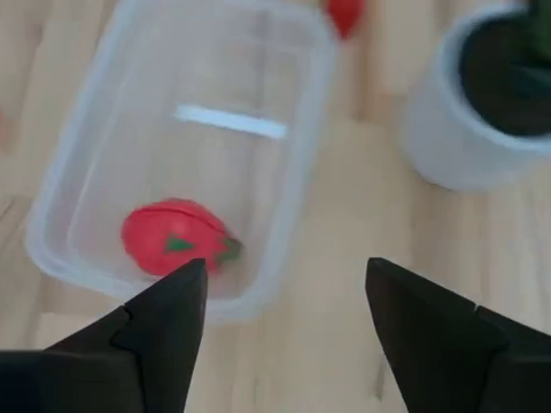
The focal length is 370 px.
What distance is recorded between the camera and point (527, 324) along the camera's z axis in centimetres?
25.0

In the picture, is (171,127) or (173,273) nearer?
(173,273)

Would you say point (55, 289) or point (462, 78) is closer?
point (462, 78)

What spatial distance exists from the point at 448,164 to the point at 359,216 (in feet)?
0.216

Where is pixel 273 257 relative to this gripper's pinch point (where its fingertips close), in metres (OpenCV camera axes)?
(-0.007, 0.016, 0.146)

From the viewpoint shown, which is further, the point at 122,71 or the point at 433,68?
the point at 122,71

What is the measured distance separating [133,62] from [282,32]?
0.123 m

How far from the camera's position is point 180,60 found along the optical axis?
0.294 metres

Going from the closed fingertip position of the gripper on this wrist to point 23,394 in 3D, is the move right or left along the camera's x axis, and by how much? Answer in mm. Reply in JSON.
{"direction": "left", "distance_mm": 30}

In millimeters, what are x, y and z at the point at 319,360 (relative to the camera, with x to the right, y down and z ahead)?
(28, 99, 239)

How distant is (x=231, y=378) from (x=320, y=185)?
0.470 feet

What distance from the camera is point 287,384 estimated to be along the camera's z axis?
235mm

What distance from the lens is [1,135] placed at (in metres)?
0.273

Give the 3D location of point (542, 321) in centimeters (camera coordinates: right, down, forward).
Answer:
(17.6, 7.6, 25.1)

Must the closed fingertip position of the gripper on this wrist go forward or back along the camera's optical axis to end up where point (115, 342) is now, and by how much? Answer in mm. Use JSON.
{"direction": "back", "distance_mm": 51}

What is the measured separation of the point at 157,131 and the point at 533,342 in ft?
0.866

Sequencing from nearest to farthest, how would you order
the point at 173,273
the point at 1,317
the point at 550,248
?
1. the point at 173,273
2. the point at 1,317
3. the point at 550,248

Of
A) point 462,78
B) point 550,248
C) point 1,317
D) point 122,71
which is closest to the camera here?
point 462,78

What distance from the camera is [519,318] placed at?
25.1 centimetres

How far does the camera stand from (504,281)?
0.257m

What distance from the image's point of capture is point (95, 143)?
0.273 meters

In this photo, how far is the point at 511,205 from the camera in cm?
27.2

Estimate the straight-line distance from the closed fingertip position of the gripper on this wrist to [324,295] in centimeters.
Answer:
14.9

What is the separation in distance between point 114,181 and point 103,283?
0.073 meters

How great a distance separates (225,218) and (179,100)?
101mm

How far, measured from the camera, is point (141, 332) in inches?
2.43

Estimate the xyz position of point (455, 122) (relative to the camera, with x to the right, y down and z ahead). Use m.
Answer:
(0.101, -0.048, 0.214)
